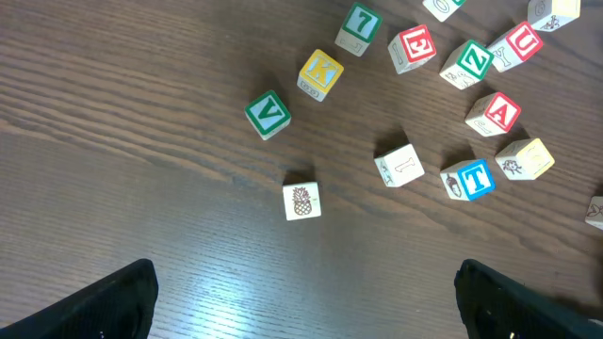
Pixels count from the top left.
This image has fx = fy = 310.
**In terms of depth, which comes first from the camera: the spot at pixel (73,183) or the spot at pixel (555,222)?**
spot at pixel (73,183)

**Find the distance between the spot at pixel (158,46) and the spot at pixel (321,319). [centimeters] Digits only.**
30

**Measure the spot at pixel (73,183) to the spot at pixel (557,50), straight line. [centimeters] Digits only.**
51

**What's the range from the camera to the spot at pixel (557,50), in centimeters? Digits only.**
33

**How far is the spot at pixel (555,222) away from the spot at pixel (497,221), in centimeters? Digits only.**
7

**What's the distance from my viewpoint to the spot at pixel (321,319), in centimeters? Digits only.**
29

